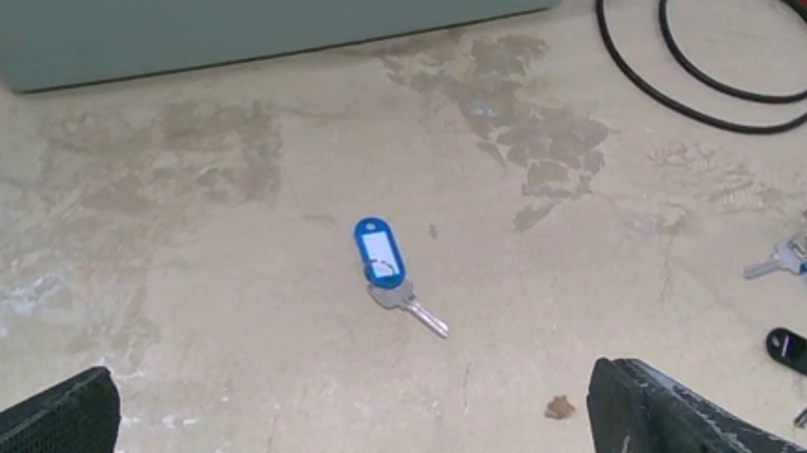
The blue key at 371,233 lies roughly 12.9 inches from the fingertips.
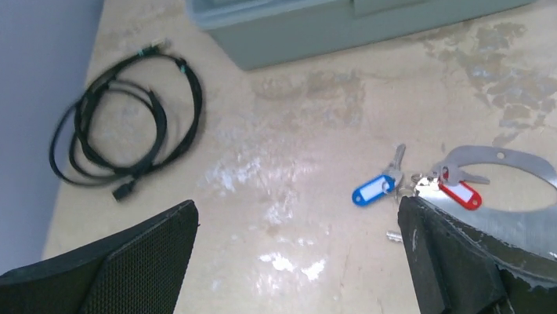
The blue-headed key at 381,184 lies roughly 8.8 inches from the fingertips.
